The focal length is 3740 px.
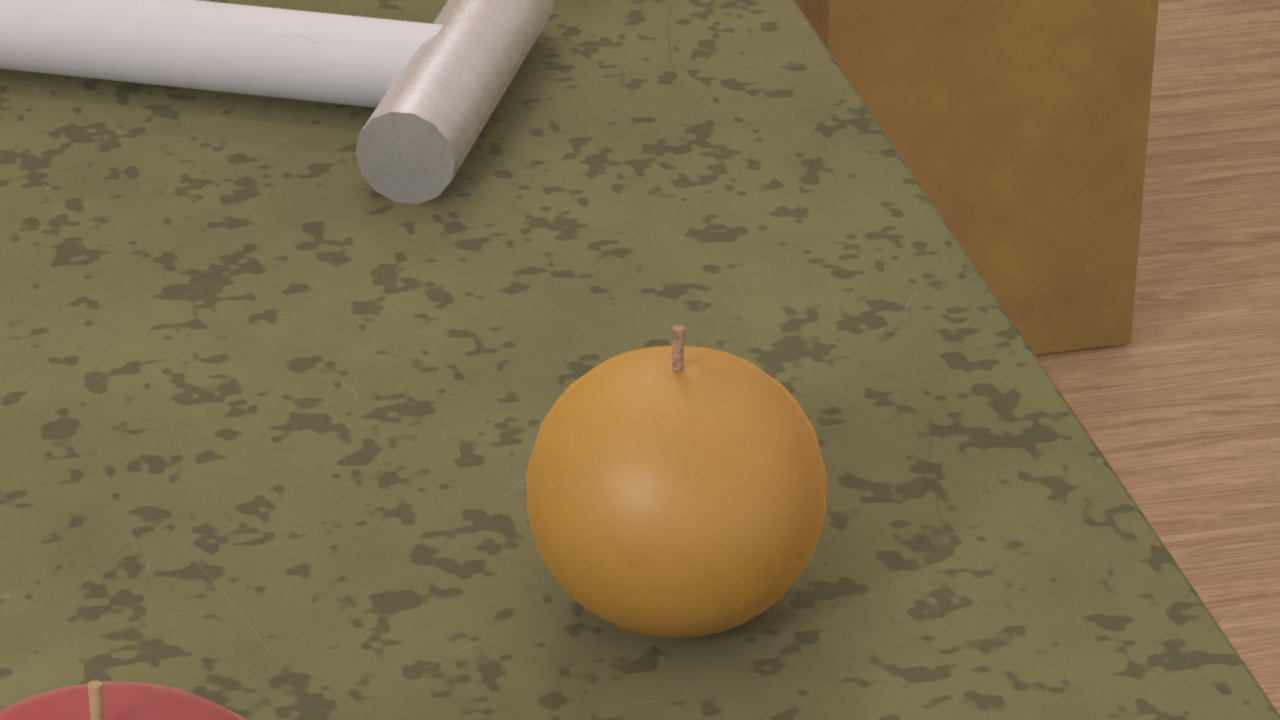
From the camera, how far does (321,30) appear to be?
1022mm

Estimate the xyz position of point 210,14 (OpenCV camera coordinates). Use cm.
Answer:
(-11.8, -9.5, 102.9)

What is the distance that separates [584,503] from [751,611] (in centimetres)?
4.4

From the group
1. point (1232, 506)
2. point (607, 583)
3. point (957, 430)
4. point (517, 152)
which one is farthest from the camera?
point (1232, 506)

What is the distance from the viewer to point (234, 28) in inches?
40.35

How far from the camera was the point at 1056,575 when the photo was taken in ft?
2.718

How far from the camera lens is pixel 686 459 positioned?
77.1 centimetres

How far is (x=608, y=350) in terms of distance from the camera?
916 mm

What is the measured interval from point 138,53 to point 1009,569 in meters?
0.325

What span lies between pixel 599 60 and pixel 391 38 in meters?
0.072

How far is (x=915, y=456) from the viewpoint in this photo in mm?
873

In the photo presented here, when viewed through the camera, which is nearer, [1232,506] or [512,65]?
[512,65]

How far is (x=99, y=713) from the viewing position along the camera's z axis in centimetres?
64.0

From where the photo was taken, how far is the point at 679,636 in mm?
794

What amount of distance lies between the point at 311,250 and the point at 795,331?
0.426ft

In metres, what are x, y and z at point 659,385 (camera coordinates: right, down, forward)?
(0.004, 0.005, 0.783)

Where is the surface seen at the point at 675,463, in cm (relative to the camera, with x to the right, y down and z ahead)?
(0.7, 2.1, 77.1)

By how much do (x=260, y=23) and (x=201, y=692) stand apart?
0.946 ft

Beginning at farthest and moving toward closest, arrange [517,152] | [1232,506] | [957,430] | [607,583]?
[1232,506]
[517,152]
[957,430]
[607,583]

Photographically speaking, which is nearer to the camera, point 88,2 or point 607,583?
point 607,583

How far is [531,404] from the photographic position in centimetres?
89.3

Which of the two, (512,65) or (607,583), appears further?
(512,65)

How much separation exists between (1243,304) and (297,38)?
1523 mm
